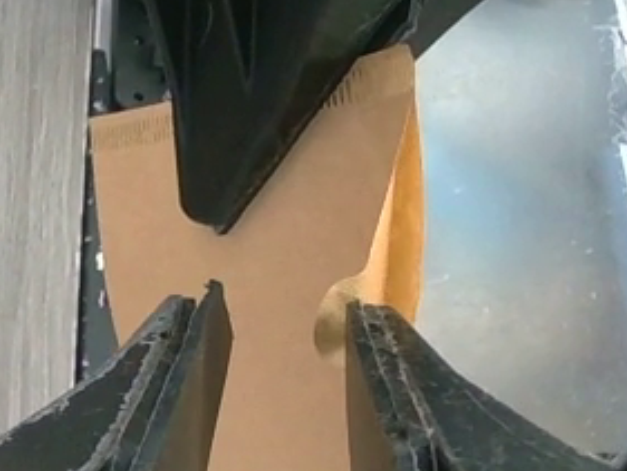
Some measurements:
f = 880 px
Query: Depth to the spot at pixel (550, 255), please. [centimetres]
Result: 67.0
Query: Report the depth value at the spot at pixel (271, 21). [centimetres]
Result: 15.8
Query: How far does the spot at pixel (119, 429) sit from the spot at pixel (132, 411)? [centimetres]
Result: 0.5
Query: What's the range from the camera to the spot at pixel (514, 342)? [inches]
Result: 24.4
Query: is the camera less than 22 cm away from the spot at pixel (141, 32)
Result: no
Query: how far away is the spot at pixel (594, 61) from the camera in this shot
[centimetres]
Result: 78.7
